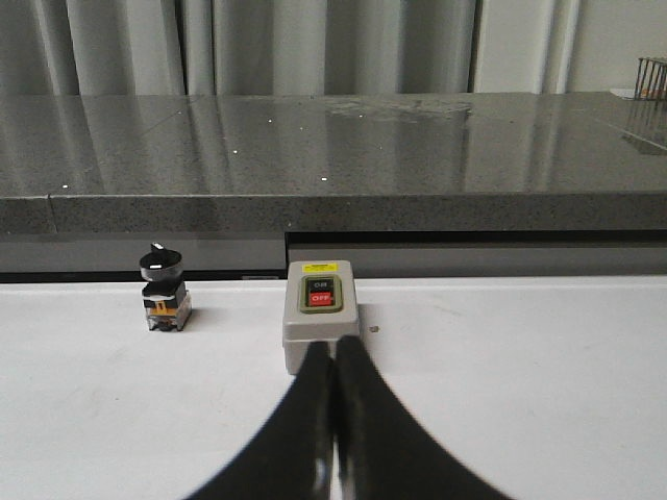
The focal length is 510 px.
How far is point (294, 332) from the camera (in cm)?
38.9
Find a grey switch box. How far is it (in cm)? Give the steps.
Position in the image: (320, 297)
Edges: (283, 317), (357, 317)
Apparent size = 357 - 283 = 74 px
Real size ≈ 5.7 cm
Distance = focal length · real size / apparent size = 510 · 5.7 / 74 = 39.3 cm
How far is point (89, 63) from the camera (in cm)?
103.9
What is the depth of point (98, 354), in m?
0.429
